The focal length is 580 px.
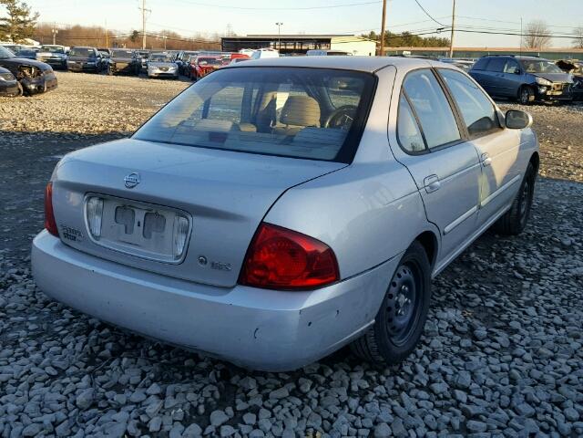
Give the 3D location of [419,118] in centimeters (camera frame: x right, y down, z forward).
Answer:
(72, -56, 322)

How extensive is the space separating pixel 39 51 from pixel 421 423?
40.6 m

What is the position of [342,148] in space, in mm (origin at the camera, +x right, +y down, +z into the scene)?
(243, -333, 2717)

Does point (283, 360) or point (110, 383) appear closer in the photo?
point (283, 360)

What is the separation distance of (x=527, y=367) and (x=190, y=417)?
5.82 ft

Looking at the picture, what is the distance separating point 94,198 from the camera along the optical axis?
8.45 ft

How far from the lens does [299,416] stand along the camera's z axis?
254 cm

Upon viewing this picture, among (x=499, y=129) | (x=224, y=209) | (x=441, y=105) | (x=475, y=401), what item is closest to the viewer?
(x=224, y=209)

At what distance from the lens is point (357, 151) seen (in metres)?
2.68

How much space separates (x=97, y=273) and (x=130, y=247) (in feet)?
0.66

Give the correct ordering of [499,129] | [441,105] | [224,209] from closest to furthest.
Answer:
1. [224,209]
2. [441,105]
3. [499,129]

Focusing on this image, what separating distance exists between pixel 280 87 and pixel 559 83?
19569mm

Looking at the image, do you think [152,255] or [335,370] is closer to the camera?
[152,255]

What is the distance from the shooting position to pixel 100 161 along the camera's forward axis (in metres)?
2.64

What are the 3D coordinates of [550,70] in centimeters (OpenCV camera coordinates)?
(932, -533, 2073)

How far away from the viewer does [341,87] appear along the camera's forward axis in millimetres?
3096

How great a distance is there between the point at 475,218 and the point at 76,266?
101 inches

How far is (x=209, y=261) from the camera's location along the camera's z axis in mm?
2275

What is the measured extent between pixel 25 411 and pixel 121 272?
75cm

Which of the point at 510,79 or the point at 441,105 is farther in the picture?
the point at 510,79

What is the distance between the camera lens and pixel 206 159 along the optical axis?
2674 mm

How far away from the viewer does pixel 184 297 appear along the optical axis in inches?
90.4

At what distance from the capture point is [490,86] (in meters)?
20.9
